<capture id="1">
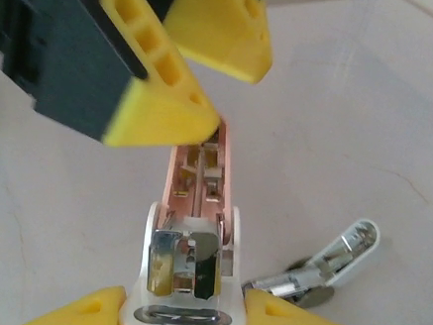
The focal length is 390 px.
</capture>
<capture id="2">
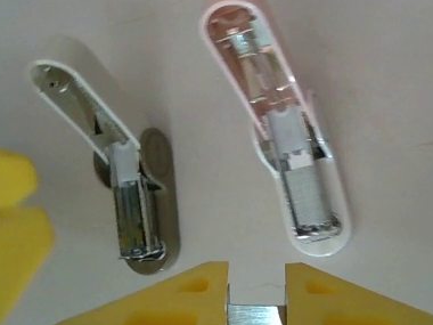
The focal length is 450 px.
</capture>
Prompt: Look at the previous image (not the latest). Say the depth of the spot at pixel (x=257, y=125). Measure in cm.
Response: 43.8 cm

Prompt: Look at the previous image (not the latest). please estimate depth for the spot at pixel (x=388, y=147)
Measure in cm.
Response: 42.7 cm

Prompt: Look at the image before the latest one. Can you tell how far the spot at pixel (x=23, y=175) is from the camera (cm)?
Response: 35.7 cm

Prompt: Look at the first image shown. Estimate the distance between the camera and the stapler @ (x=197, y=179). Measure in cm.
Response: 10.8 cm

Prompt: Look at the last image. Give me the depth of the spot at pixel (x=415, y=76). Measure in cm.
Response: 17.7 cm

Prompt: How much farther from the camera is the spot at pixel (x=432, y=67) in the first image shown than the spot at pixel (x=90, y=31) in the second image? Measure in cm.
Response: 31.4 cm

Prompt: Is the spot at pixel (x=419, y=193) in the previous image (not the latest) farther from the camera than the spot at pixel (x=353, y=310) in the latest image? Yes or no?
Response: Yes

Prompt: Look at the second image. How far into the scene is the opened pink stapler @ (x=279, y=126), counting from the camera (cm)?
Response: 17.7 cm

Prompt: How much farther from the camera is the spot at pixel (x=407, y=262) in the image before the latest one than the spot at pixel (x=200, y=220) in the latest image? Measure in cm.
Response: 11.2 cm

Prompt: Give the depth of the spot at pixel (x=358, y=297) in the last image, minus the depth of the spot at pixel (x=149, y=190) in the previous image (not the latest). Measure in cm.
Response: -28.0 cm

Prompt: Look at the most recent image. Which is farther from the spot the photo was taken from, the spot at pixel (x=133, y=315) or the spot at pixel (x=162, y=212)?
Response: The spot at pixel (x=162, y=212)

